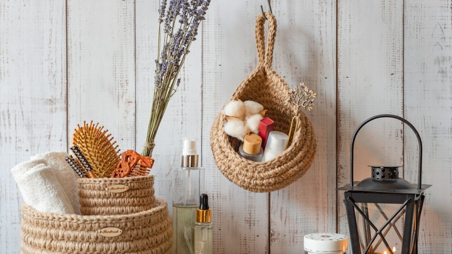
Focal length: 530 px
**Please compute the straight-line distance between the dropper bottle at 203,227 and the small crocheted basket at 282,117.**
0.224 m

**How far is the glass spray bottle at 186,197 from me, looking through this camera?**
0.886 m

**How far away does the dropper bottle at 203,227 sit from the point where this was shot?**
0.856 m

**Is the gap between the camera and the folded white towel at 41,187 smaller than 0.4 m? True or false?**
false

**Could you estimate how far the wooden hairbrush at 97,148 is from the camera?**
0.828 m

